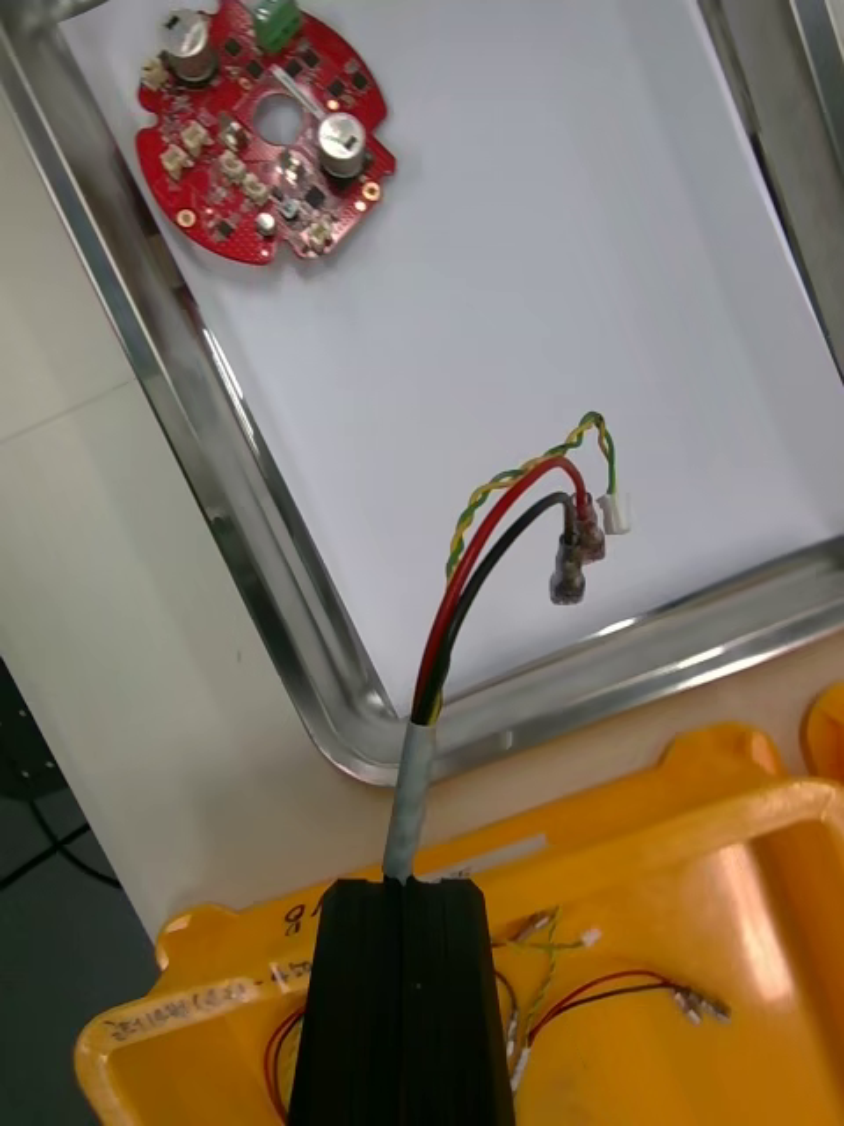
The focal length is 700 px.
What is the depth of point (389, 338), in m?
0.269
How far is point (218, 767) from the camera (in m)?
0.312
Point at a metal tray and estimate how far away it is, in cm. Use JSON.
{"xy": [203, 412], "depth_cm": 25.9}
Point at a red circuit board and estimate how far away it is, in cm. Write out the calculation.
Position in the image: (324, 73)
Endpoints: (180, 227), (351, 50)
Size in pixels = √((351 − 180)² + (227 − 50)²) = 246 px
True size ≈ 9.0 cm
Distance = focal length × true size / size in pixels = 700 × 9.0 / 246 = 25.6 cm
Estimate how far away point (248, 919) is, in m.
0.310
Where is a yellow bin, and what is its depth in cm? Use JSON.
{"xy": [725, 885], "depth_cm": 30.3}
